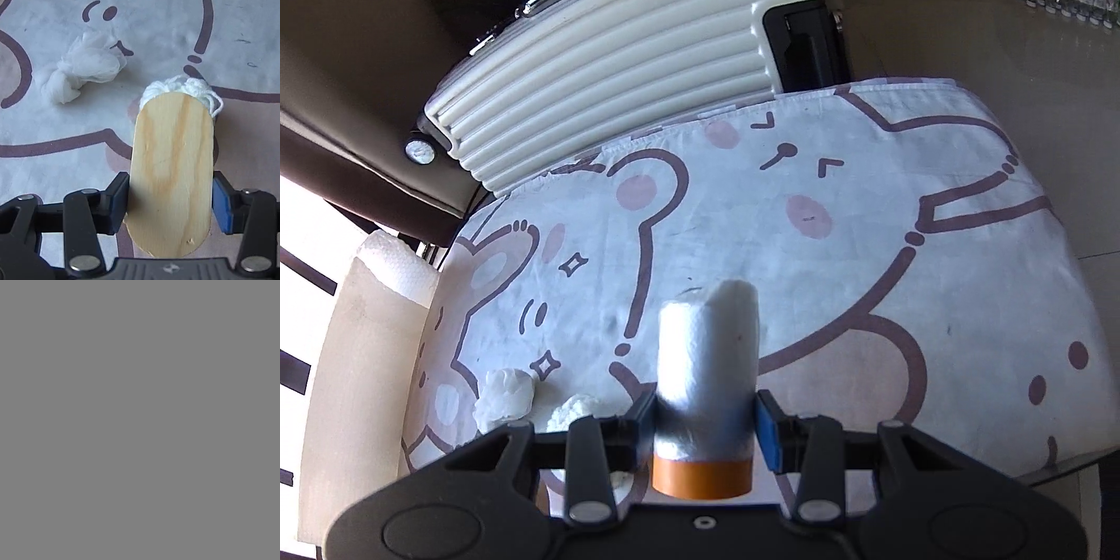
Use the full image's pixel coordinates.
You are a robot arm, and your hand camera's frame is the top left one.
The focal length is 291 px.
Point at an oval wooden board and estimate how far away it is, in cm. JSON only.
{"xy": [173, 170], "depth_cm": 14.2}
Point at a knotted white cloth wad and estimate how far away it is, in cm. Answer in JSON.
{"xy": [84, 70], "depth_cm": 23.0}
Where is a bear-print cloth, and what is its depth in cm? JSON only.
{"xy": [16, 138], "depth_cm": 23.1}
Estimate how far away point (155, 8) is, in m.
0.32
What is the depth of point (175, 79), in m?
0.24
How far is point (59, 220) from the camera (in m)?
0.09
